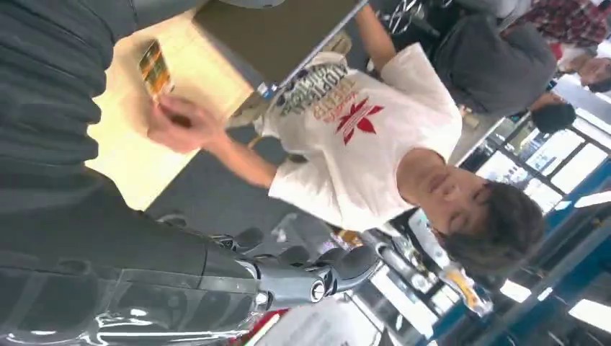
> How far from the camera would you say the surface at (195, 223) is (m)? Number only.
2.209
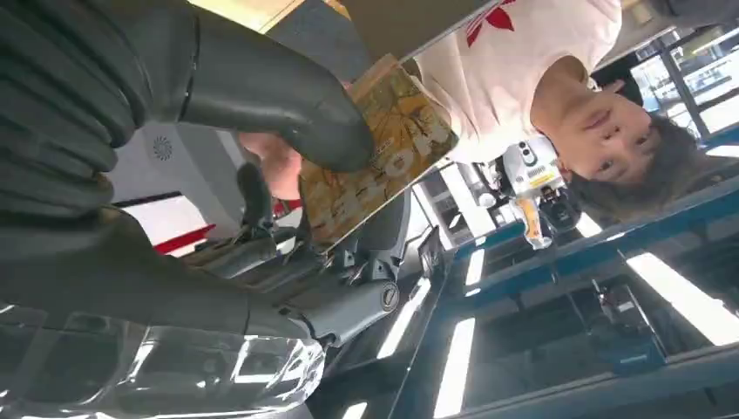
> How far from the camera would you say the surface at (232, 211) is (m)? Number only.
1.381
